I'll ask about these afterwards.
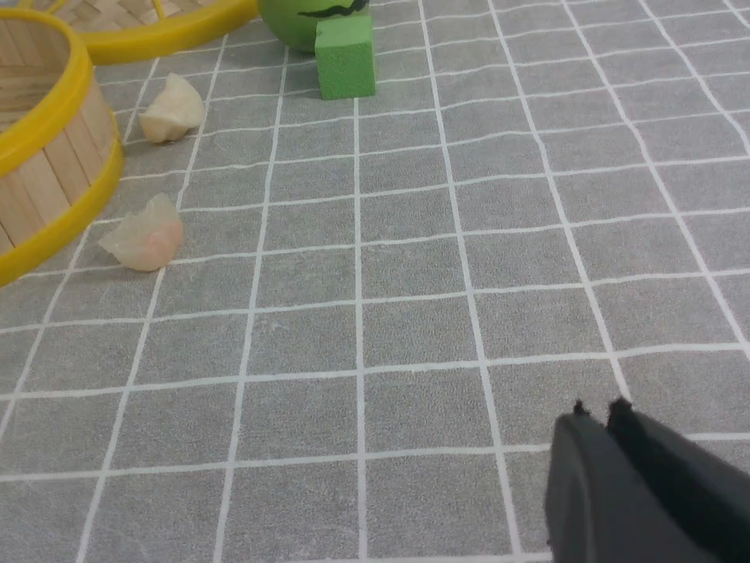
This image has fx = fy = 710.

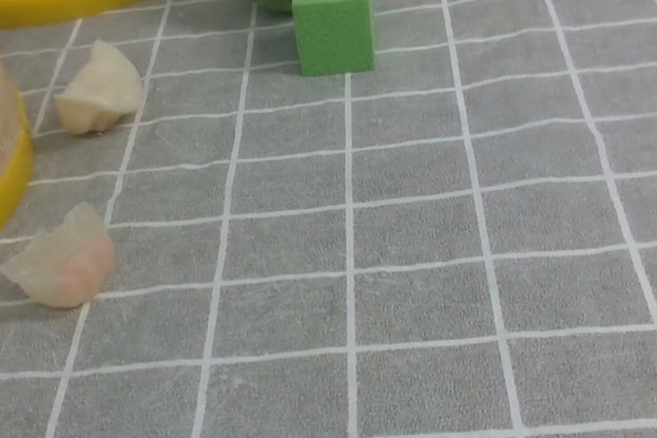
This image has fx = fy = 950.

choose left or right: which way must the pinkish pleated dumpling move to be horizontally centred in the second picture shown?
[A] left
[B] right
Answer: [B]
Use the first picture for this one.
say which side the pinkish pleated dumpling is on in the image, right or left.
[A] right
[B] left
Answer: [B]
